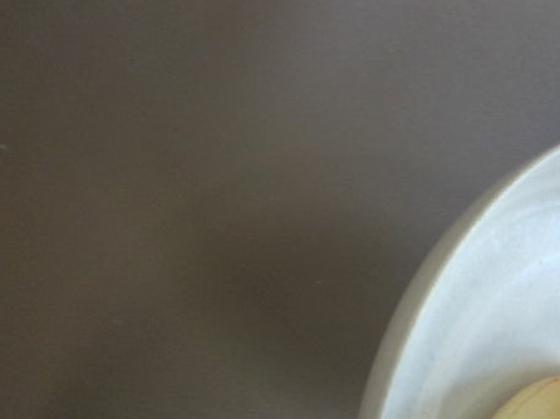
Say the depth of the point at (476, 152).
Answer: 26.6 centimeters
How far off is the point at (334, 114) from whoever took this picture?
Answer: 24.4 centimeters
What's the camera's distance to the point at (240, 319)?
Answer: 24.6 centimeters
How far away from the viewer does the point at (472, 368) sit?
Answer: 18.2 centimeters
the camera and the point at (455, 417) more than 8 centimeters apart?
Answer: yes
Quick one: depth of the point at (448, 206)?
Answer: 26.6 centimeters
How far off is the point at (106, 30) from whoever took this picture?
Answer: 21.4 centimeters
